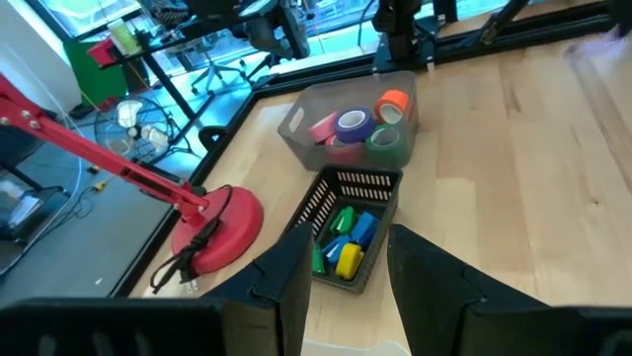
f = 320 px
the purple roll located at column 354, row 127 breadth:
2.4 inches.
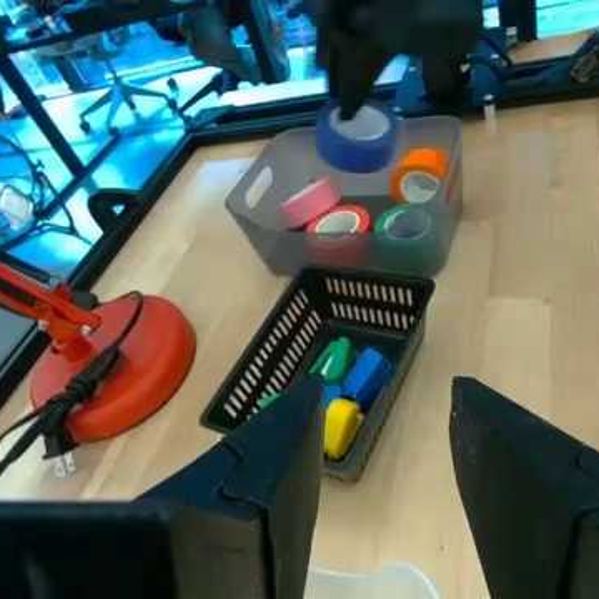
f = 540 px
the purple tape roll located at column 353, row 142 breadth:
2.3 inches.
